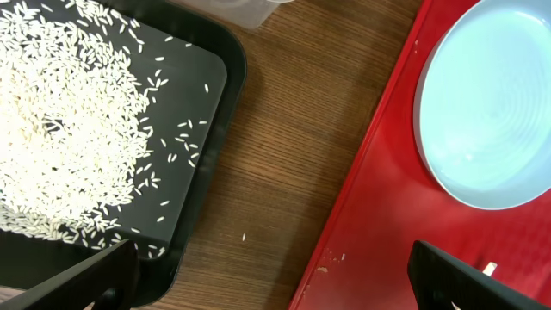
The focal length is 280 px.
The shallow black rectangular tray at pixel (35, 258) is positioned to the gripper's left.
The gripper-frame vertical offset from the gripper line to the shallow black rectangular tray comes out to 2.8 inches down.
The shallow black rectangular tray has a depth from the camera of 7.3 inches.
